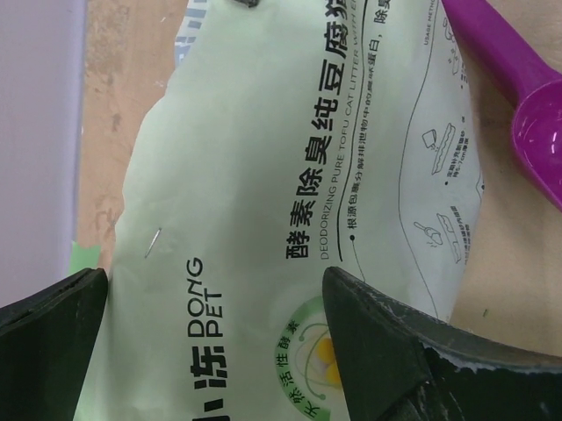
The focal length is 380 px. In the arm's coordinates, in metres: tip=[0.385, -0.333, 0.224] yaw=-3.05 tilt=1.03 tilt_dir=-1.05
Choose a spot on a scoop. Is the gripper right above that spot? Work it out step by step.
Scoop: pixel (554, 98)
Going straight down, the gripper lands at: (213, 277)
Error right in the image: about 0.127 m
Error up in the image: about 0.100 m
Image right, in the arm's axes = (cos(yaw), sin(yaw)) = (cos(-3.05), sin(-3.05)) = (-0.996, -0.091)
Image up, in the arm's axes = (-sin(yaw), cos(yaw)) = (0.091, -0.996)
Move = error right * image right + error up * image up = 0.127 * (-0.996, -0.091) + 0.100 * (0.091, -0.996) = (-0.117, -0.111) m
Goal = tip + move = (0.385, -0.333) + (-0.117, -0.111) = (0.268, -0.444) m
Length of the move = sqrt((-0.117)^2 + (-0.111)^2) = 0.161 m
Lined up (within 0.02 m)? 0.161 >= 0.02, so no
